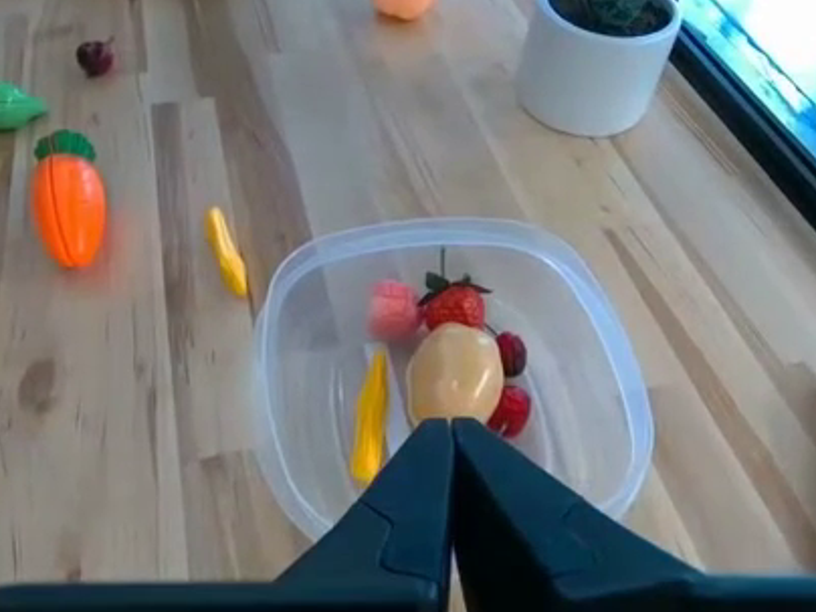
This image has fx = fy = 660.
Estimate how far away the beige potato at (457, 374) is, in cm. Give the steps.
Real size ≈ 4.5 cm
Edges: (406, 374), (501, 374)
Size in the image = 501 - 406 = 95 px
Depth = focal length · real size / size in the image = 660 · 4.5 / 95 = 31.3 cm
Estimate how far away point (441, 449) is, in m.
0.091
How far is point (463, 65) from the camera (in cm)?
53.2
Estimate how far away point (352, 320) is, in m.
0.364
